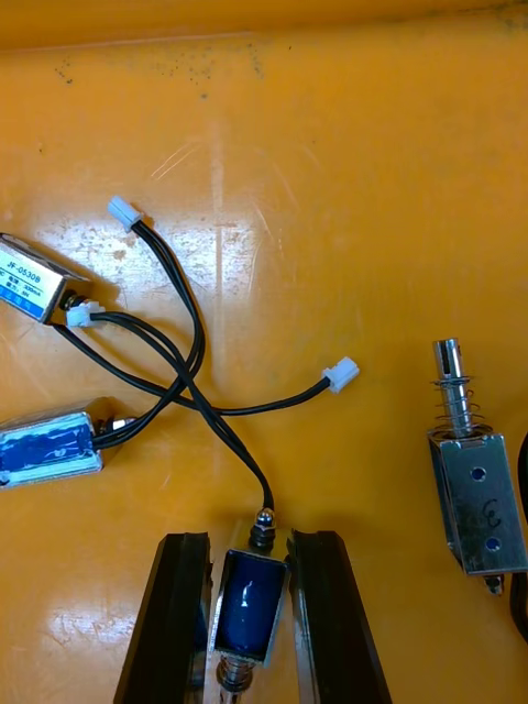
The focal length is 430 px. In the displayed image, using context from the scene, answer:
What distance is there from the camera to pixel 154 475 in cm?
11.8

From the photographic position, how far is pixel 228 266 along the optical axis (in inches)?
4.49

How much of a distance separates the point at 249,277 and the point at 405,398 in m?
0.051

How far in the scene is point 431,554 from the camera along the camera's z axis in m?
0.110

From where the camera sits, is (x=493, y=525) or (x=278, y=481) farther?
(x=278, y=481)

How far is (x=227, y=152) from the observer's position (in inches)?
4.46

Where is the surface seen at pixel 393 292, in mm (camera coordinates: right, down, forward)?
(35, -12, 109)

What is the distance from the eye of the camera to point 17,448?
0.107 meters

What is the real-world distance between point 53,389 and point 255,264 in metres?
0.066

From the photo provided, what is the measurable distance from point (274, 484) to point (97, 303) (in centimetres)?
6.8

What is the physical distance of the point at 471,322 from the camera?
0.107 meters

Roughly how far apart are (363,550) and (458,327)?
0.206 feet

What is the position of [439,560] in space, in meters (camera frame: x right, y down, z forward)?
(0.048, 0.056, 0.110)

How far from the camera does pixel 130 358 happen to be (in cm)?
11.8

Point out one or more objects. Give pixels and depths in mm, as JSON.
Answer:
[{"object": "thin black lead", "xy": [209, 418], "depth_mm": 110}]

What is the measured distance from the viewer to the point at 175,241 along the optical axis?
115 mm

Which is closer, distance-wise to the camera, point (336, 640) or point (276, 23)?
point (336, 640)
